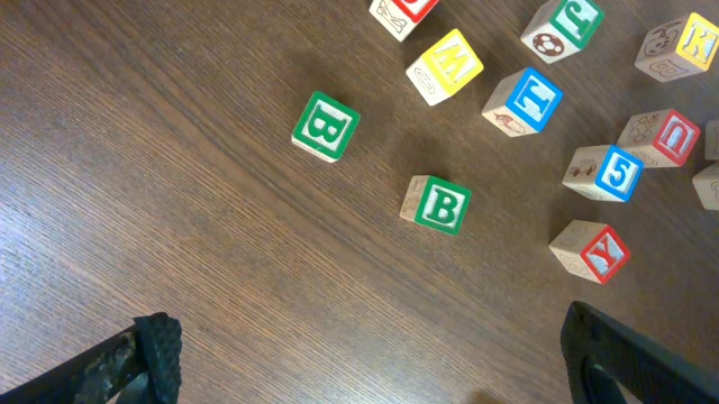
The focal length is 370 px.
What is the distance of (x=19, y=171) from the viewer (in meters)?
0.206

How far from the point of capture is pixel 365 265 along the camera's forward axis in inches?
9.65

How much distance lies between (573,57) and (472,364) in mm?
235

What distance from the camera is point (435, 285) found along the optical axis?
0.837 ft

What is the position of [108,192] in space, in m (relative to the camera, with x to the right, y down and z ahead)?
(-0.150, -0.006, 0.215)

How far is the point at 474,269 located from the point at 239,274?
0.526ft

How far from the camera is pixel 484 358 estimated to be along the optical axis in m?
0.265

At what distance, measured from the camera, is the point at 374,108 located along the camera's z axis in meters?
0.240

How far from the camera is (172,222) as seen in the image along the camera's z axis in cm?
22.2

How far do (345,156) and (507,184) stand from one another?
118 millimetres

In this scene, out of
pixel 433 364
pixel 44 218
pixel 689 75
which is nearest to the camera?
pixel 44 218

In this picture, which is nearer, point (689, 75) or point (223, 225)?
point (223, 225)

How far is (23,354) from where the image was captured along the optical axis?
0.212m

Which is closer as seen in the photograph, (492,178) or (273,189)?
(273,189)

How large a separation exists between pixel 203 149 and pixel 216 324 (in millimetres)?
110

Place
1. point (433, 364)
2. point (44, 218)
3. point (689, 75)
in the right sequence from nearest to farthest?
point (44, 218) → point (433, 364) → point (689, 75)

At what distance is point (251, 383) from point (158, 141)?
6.43 inches

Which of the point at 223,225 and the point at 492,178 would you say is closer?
the point at 223,225

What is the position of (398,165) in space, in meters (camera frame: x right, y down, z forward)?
(0.025, -0.025, 0.245)

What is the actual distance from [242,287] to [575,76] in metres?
0.277

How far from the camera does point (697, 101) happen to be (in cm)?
28.4

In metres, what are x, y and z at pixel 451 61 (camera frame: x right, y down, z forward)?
(0.054, -0.084, 0.215)

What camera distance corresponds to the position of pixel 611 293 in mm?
281
